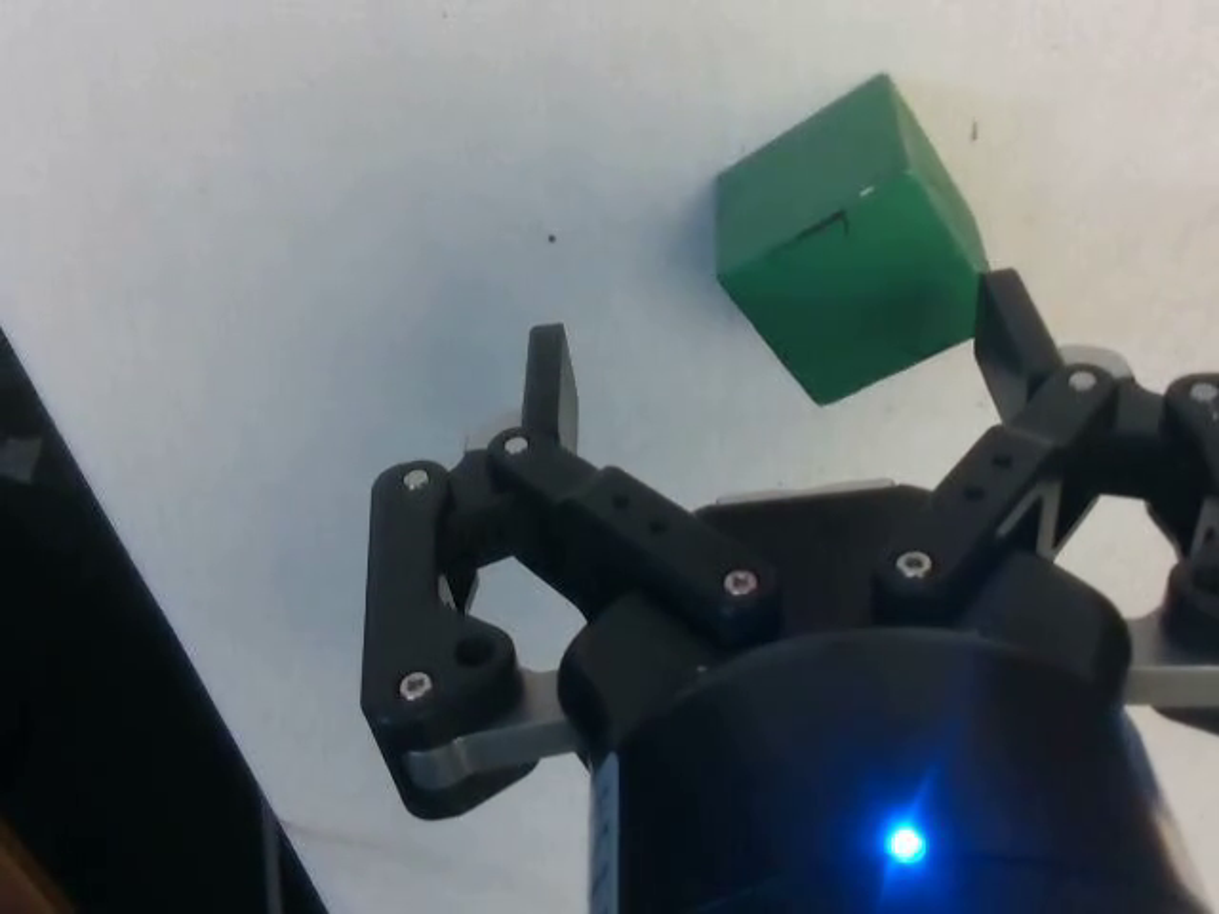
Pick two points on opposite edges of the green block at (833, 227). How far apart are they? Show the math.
Real size ≈ 6.7 cm
Opposite edges: (779, 138), (916, 360)
Size in the image = √((916 - 779)² + (360 - 138)²) = 261 px
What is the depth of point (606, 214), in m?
0.319
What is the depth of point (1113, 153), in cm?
29.5
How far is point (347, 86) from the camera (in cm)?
30.0
